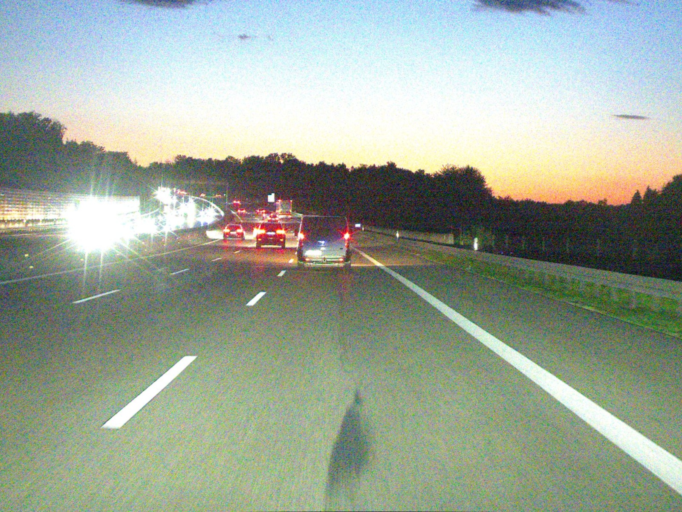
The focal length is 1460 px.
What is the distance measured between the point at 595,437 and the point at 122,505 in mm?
4249

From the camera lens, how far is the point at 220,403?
12.8 m

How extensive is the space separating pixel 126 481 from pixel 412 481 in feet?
5.76

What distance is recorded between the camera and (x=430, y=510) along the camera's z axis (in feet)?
26.5

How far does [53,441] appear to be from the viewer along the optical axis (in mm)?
10432

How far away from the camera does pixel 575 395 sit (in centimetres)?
1387

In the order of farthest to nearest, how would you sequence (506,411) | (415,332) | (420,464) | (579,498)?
(415,332)
(506,411)
(420,464)
(579,498)

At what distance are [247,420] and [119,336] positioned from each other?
28.8ft

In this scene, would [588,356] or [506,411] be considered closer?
[506,411]

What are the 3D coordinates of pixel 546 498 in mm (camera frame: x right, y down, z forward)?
(1200, 1406, 8527)

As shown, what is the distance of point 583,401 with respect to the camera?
13.3 meters

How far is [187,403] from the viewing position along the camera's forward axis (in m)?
12.9

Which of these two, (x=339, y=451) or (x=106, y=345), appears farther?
(x=106, y=345)

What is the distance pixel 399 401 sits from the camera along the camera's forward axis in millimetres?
13128

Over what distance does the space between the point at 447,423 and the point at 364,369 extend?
4514mm

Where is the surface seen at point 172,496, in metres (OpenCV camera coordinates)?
(-0.97, 1.37, 8.41)

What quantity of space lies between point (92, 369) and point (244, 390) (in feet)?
7.98

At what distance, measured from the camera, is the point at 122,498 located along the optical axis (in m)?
8.38

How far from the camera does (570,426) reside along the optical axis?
1173cm

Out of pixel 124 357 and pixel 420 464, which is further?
pixel 124 357

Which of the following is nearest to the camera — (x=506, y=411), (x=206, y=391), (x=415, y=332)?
(x=506, y=411)

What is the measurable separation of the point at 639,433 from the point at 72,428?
14.3 feet

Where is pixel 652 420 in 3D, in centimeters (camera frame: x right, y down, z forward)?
(259, 136, 1213)
